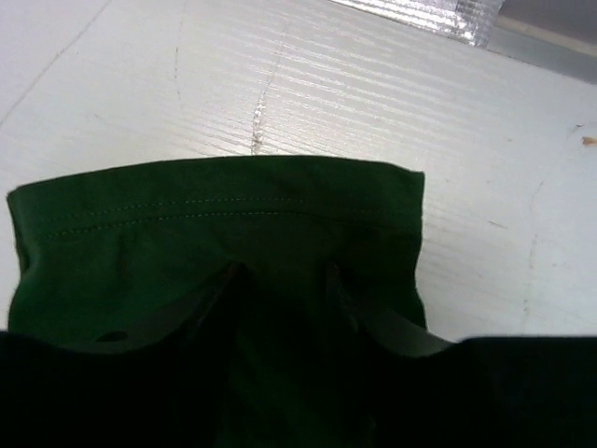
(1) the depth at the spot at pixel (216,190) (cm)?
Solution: The spot at pixel (216,190) is at a depth of 14.9 centimetres.
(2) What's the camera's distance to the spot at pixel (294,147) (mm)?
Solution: The estimated depth of the spot at pixel (294,147) from the camera is 151 millimetres.
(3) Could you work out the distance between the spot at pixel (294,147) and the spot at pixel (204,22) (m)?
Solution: The distance of the spot at pixel (294,147) from the spot at pixel (204,22) is about 0.066 metres.
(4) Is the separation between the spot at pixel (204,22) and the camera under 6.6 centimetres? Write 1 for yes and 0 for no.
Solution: 0
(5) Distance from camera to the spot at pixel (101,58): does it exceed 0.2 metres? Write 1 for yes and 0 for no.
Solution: 0
